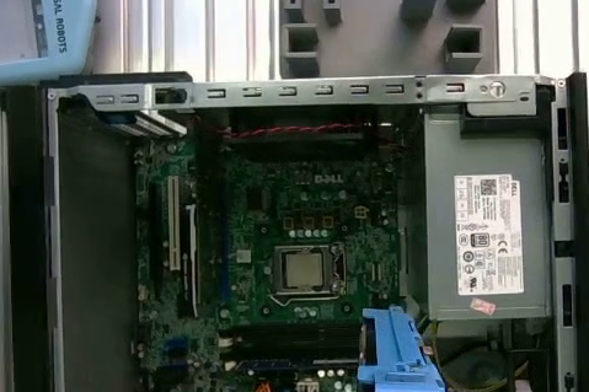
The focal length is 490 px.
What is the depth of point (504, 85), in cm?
30.2
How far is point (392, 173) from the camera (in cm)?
45.6
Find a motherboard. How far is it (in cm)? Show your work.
Pixel: (266, 252)
Opposite edges: (137, 265), (399, 263)
Size in pixels = √((399 - 137)² + (265 - 263)²) = 262 px
True size ≈ 24.3 cm
Depth = focal length · true size / size in pixels = 490 · 24.3 / 262 = 45.4 cm
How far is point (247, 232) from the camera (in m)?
0.45
